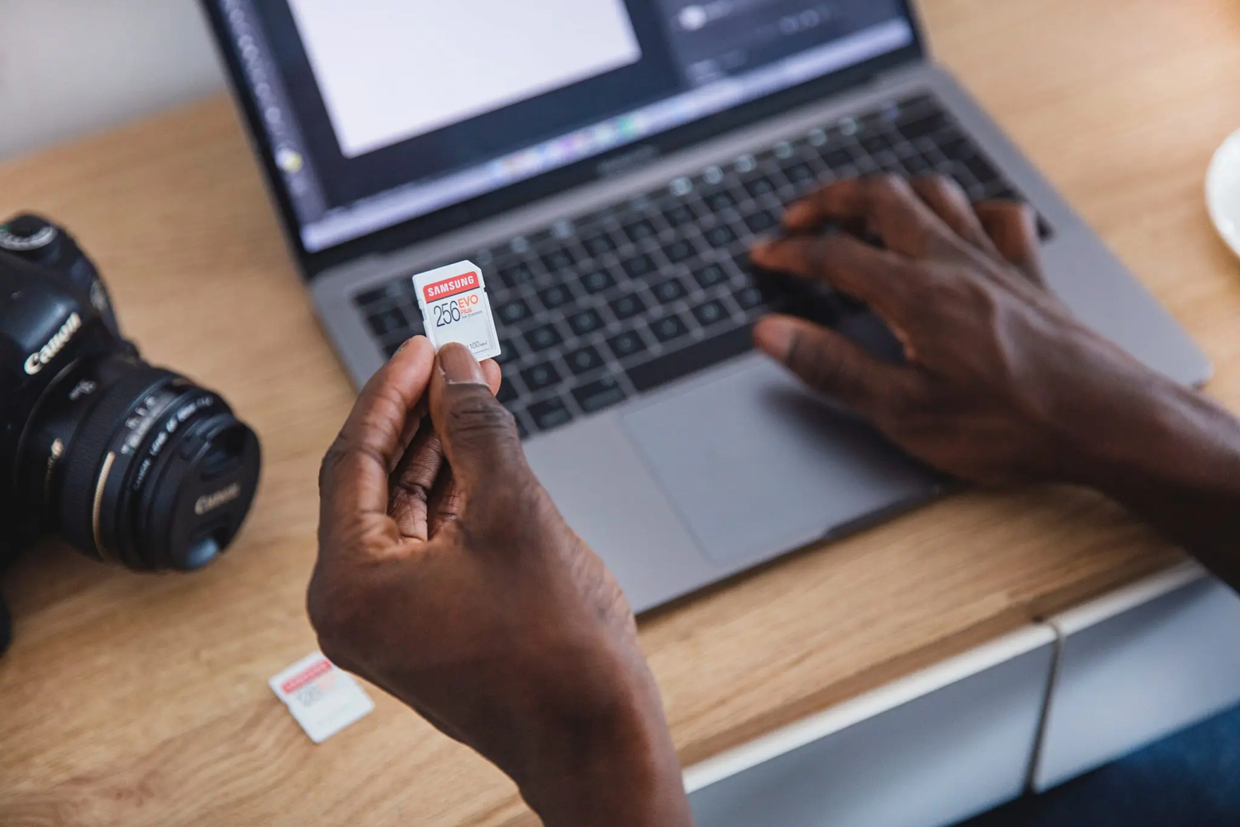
camera to the camera lens @ (x=140, y=467) distance pls
Use mm.
Answer:
Around 704 millimetres.
dist the keyboard key @ (x=691, y=358) to the laptop keyboard @ (x=676, y=264), in mm?
Answer:
Around 54 millimetres.
Does the lens focus ring @ (x=97, y=457) or the laptop keyboard @ (x=676, y=264) sit farther from the camera?
Answer:
The laptop keyboard.
Taking depth into account, what's the distance between the lens focus ring @ (x=97, y=457) and the spot at pixel (x=437, y=568), in mm?
Answer:
Around 183 millimetres.
distance camera the keyboard key @ (x=691, y=358)
Use mm.
Answer:
Around 812 millimetres.
If I'm looking through this camera, how far away is the spot at pixel (x=94, y=532), in mm?
Answer:
Around 714 millimetres.
What distance is the spot at pixel (x=718, y=147) from the camera at, in mm?
Answer:
Around 895 millimetres.
